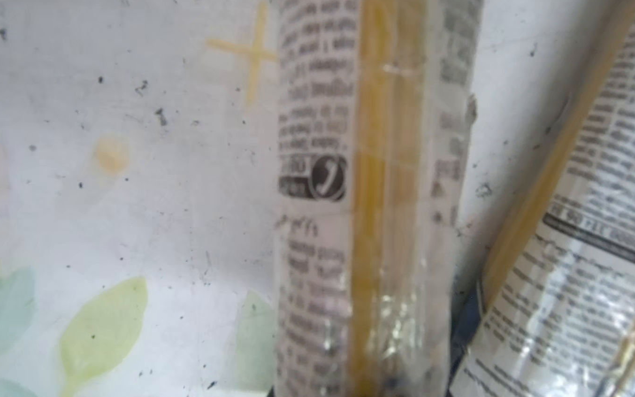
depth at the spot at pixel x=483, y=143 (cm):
11.0
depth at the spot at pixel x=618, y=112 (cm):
7.8
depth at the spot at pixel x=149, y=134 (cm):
12.3
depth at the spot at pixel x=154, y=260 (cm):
13.4
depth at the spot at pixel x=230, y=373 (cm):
14.2
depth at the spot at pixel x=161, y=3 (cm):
11.3
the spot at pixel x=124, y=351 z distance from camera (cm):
14.5
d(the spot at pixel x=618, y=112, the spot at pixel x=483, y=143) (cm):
3.9
